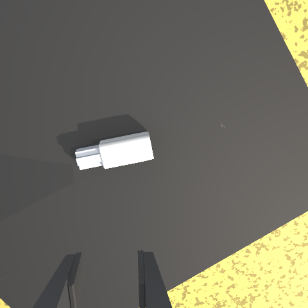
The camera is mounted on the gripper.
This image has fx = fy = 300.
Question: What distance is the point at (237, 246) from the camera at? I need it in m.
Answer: The depth is 0.217 meters.

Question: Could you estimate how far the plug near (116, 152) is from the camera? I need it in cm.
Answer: That's 17.3 centimeters.

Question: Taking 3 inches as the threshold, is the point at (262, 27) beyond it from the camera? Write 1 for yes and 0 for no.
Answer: 1

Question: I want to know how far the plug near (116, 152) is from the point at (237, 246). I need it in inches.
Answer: I'd say 4.5 inches.

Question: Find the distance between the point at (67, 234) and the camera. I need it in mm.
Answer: Close to 203 millimeters.

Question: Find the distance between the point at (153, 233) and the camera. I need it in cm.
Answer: 20.8 centimeters.

